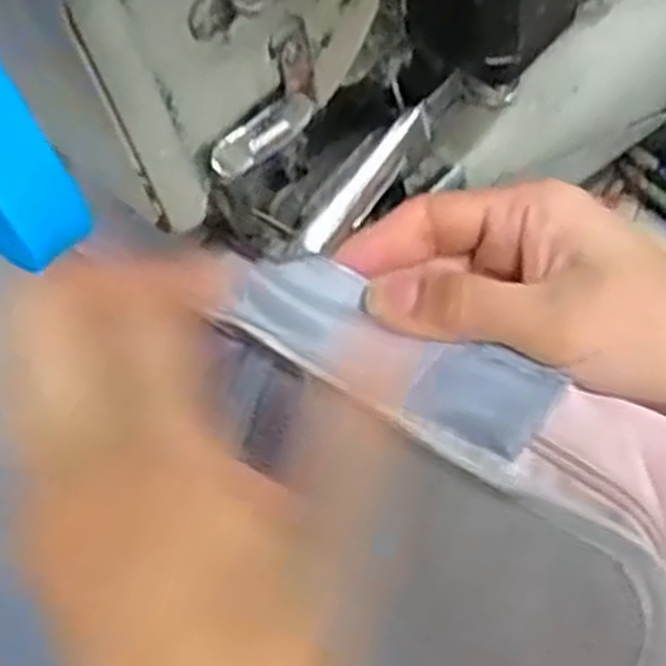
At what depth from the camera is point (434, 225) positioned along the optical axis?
0.999ft

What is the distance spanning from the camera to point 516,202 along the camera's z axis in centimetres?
29.2

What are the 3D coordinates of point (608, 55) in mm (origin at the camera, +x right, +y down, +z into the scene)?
(115, -116, 370)

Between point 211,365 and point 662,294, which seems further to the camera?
point 211,365

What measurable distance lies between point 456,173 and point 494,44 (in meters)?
0.071

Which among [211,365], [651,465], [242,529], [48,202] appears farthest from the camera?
[211,365]

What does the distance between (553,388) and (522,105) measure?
0.445 ft

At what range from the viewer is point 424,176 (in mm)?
329

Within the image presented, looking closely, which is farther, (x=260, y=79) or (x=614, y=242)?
(x=614, y=242)

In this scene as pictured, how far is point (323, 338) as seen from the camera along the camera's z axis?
0.945 feet

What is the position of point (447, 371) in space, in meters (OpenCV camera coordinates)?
(0.035, 0.011, 0.276)

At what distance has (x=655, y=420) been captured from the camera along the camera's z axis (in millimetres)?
259

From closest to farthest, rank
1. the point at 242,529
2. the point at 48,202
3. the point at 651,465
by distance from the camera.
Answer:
the point at 48,202, the point at 242,529, the point at 651,465

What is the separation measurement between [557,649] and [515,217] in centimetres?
13.3

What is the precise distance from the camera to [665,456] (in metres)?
0.256

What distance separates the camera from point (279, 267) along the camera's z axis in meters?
0.302

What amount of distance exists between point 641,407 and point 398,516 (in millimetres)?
78

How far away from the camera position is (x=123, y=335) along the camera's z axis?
237 mm

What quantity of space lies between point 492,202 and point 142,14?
0.145 meters

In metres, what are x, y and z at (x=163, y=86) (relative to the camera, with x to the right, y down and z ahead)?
(-0.035, -0.052, 0.201)

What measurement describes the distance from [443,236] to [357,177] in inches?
1.36

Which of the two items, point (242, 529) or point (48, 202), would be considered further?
point (242, 529)

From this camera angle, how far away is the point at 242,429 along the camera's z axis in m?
0.285
